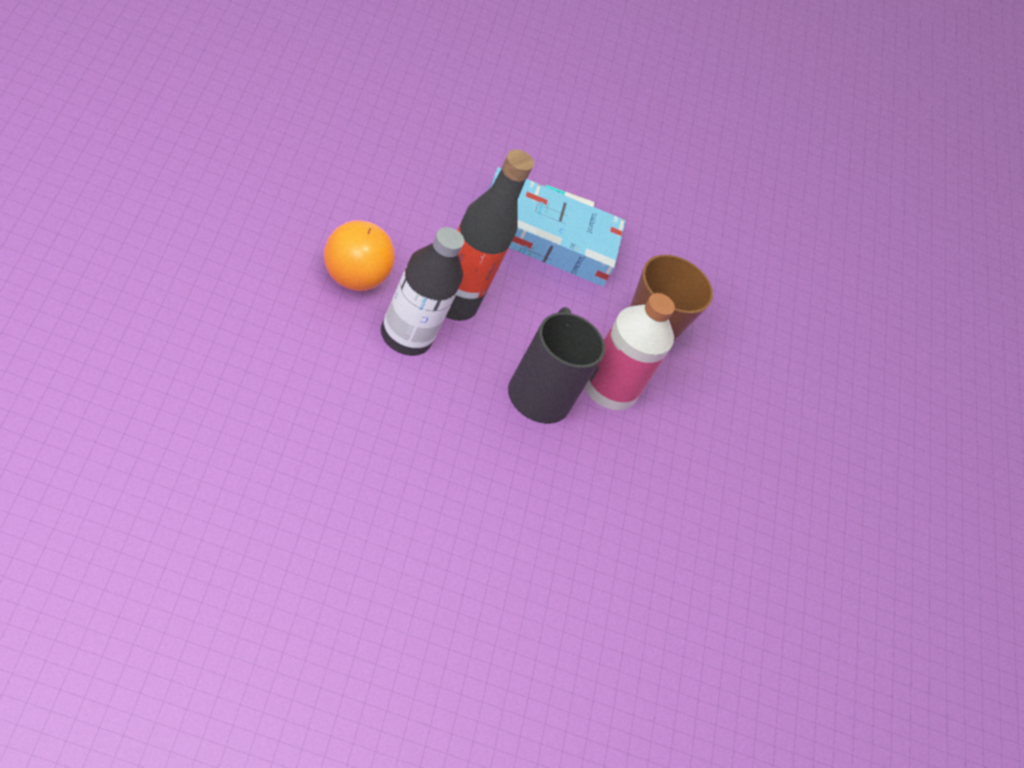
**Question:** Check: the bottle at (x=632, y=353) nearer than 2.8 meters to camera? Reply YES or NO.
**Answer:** YES

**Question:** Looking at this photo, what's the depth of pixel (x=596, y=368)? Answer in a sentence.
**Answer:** I'd say 1.80 meters.

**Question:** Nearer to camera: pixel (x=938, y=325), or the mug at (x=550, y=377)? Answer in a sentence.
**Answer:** The mug at (x=550, y=377) is closest.

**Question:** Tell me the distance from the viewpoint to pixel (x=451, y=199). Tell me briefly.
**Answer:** Looks like 1.94 meters.

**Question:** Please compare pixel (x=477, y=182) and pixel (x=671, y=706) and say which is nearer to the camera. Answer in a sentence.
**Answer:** Pixel (x=671, y=706) is nearer.

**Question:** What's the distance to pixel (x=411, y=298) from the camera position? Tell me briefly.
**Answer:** Maybe 1.70 meters.

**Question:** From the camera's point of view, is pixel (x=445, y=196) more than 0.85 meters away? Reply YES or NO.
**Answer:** YES

